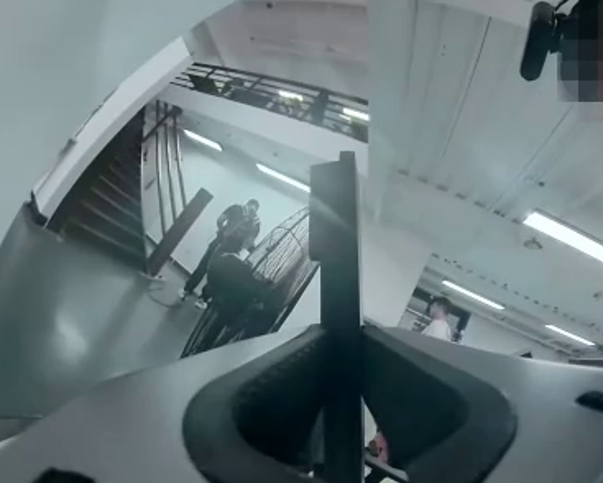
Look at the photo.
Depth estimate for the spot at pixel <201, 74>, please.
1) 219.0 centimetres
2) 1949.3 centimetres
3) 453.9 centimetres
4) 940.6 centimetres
3
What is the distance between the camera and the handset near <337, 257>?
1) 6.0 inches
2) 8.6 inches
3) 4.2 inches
3
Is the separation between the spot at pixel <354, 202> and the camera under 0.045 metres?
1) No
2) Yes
1
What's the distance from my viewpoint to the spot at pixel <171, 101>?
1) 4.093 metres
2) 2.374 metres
1
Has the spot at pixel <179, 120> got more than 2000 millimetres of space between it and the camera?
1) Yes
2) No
1
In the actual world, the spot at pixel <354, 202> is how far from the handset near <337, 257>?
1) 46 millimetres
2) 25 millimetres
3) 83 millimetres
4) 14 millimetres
2
